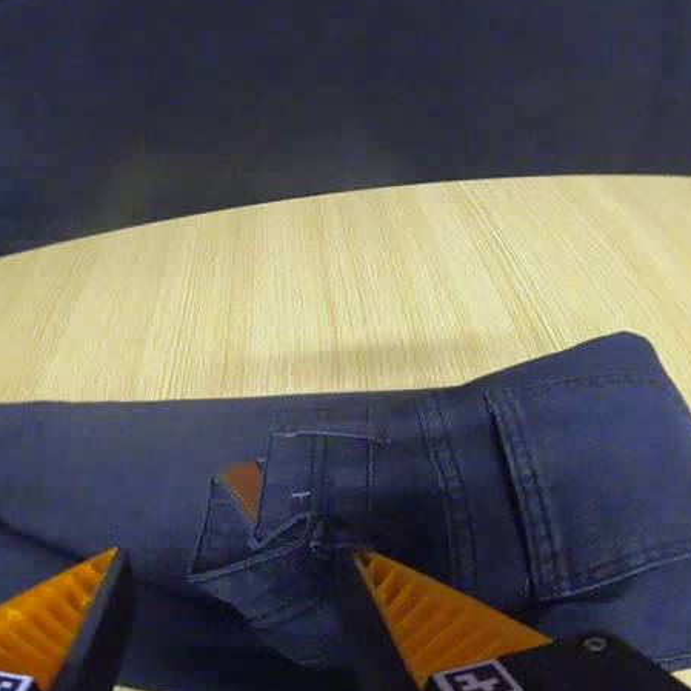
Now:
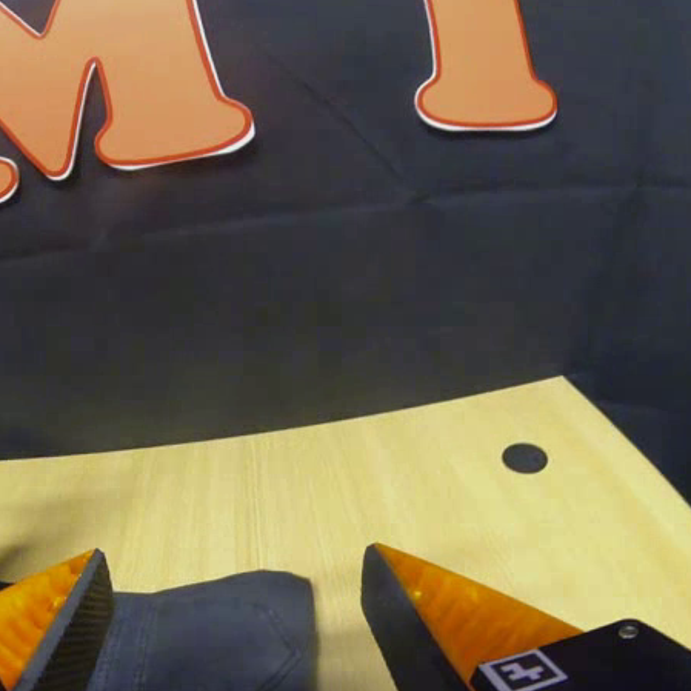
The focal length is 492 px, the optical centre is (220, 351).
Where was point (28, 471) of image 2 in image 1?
[160, 244]
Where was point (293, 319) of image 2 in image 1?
[531, 45]
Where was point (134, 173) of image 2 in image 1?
out of view
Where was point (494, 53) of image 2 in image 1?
out of view
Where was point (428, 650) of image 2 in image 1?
on the gripper
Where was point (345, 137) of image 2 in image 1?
out of view
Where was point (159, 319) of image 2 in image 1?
[371, 22]
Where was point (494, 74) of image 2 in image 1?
out of view
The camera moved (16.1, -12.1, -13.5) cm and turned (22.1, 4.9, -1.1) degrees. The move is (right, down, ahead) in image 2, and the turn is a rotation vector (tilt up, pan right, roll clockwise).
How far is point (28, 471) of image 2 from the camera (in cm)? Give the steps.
Match in image 1: (160, 244)
Lens distortion: too large to triangulate
Depth ≈ 62.3 cm
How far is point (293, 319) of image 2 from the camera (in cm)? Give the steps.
Match in image 1: (531, 45)
Lens distortion: too large to triangulate
Depth ≈ 51.8 cm
